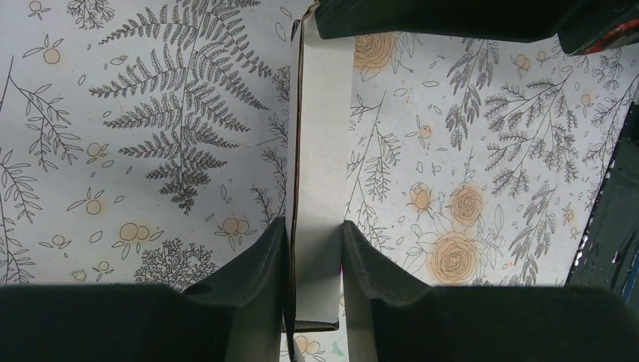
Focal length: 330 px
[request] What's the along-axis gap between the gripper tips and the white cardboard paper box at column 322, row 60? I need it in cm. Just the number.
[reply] 4.5
